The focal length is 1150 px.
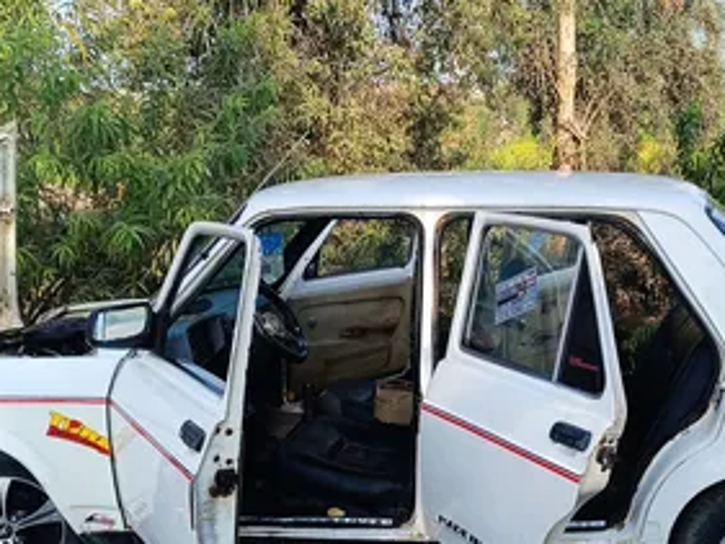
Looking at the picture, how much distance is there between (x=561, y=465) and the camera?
367cm

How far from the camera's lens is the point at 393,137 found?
13246 mm

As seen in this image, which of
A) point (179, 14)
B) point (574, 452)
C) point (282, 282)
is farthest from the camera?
point (179, 14)

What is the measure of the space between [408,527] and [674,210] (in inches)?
60.9

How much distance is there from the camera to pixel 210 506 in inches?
143

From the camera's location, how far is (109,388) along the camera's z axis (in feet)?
14.5

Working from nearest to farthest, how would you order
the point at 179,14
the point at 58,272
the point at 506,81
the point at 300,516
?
the point at 300,516 → the point at 58,272 → the point at 179,14 → the point at 506,81

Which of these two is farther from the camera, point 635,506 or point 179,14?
point 179,14

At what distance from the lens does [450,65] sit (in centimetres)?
1416

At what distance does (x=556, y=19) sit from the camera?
1615 cm

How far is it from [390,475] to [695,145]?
31.7ft

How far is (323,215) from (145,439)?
1.11 m

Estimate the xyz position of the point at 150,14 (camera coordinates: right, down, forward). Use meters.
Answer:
(-2.20, -2.70, 12.48)

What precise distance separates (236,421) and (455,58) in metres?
10.9

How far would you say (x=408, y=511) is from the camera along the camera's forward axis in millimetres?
4303

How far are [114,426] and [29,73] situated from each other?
5.87m

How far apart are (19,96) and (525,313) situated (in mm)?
6575

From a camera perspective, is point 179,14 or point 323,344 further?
point 179,14

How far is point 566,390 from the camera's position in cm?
387

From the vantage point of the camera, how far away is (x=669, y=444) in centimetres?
408

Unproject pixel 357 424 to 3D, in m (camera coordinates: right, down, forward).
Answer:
(-0.02, 0.65, 4.83)

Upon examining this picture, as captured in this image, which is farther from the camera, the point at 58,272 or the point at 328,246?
the point at 58,272

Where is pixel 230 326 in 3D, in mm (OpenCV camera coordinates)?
(-529, 224, 4711)
